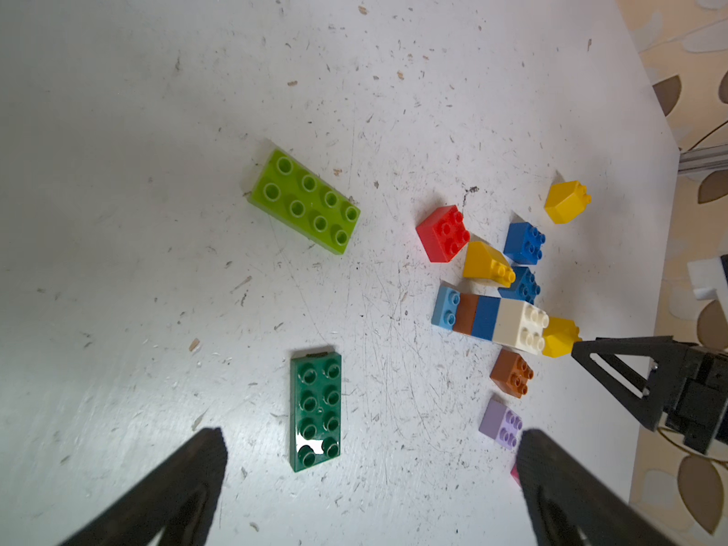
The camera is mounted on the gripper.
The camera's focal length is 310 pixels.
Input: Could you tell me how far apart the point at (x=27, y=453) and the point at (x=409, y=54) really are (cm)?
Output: 30.4 centimeters.
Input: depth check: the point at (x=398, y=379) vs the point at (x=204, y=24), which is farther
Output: The point at (x=398, y=379).
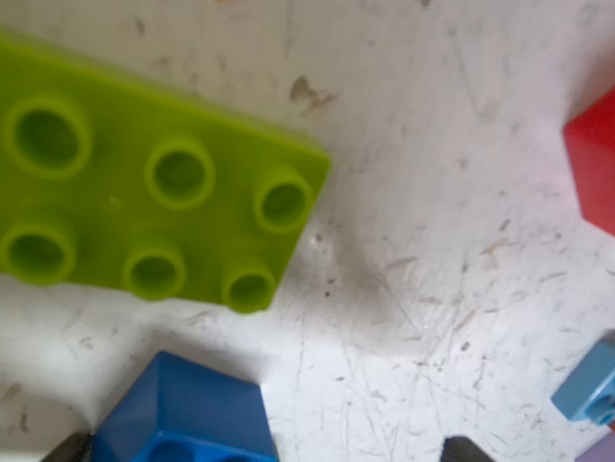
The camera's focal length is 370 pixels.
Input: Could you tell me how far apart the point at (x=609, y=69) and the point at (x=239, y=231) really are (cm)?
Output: 8.2 centimeters.
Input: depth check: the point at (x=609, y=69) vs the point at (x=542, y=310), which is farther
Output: The point at (x=542, y=310).
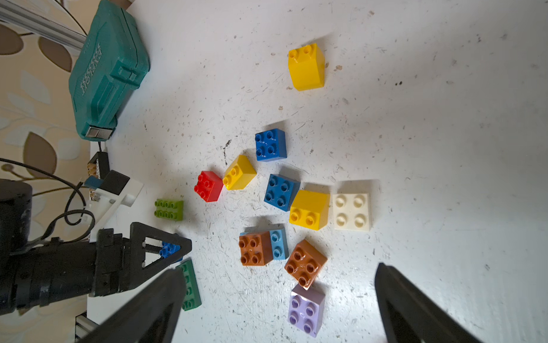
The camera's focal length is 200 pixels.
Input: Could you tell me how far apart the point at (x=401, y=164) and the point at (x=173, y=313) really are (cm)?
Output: 20.0 centimeters.
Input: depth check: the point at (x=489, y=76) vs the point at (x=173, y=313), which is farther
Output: The point at (x=489, y=76).
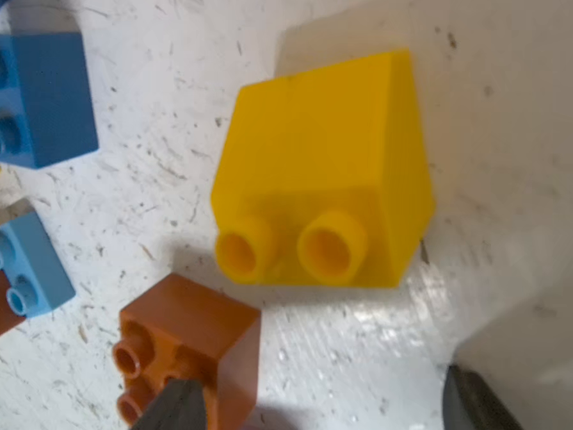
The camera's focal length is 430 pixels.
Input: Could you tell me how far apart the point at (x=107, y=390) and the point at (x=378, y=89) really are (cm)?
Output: 15.3 centimeters.
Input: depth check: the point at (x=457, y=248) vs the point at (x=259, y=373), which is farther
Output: The point at (x=259, y=373).
